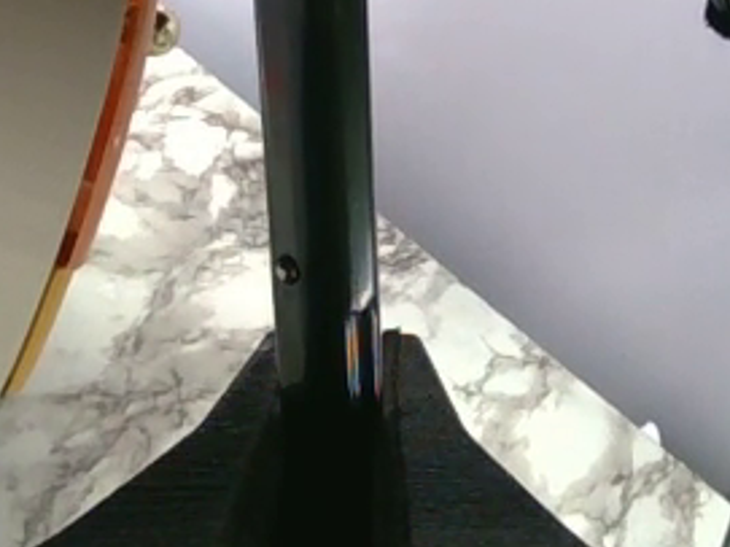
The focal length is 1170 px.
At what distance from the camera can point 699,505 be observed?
77.8 centimetres

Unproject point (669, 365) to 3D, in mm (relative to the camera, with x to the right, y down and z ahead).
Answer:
(212, 63, 807)

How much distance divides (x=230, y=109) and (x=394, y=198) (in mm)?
133

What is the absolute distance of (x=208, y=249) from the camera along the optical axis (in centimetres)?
71.5

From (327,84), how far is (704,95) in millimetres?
647

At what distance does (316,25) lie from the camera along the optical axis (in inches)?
3.94

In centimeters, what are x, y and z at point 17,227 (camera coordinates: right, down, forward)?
(-12.0, -1.6, 40.8)

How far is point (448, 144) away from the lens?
0.803 metres

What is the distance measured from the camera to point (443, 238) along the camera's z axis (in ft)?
2.759

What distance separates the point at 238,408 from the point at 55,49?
1.018 ft

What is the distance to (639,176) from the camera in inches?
29.56

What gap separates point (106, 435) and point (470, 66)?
34.1 cm

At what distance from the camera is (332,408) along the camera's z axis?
11.0 cm

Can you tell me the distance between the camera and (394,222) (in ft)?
2.794

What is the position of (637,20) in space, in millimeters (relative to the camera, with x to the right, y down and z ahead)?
(167, -155, 702)

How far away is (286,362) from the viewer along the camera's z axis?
0.112 m
